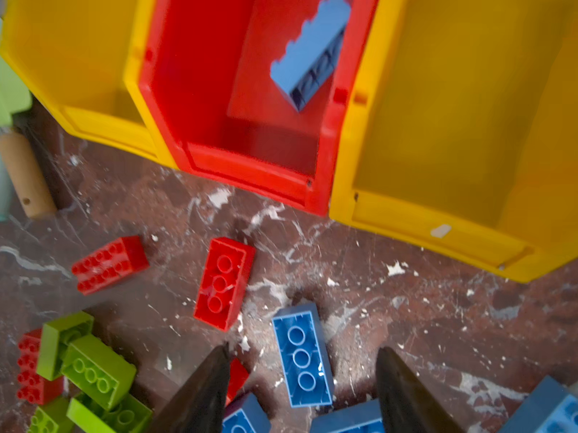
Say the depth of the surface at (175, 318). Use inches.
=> 9.3 in.
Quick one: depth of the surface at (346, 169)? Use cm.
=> 12.6 cm.
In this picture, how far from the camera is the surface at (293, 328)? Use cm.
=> 18.8 cm.
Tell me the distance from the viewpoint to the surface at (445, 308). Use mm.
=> 173 mm.
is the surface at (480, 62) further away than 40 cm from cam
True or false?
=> False.
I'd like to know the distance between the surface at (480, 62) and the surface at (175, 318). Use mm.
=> 313 mm.
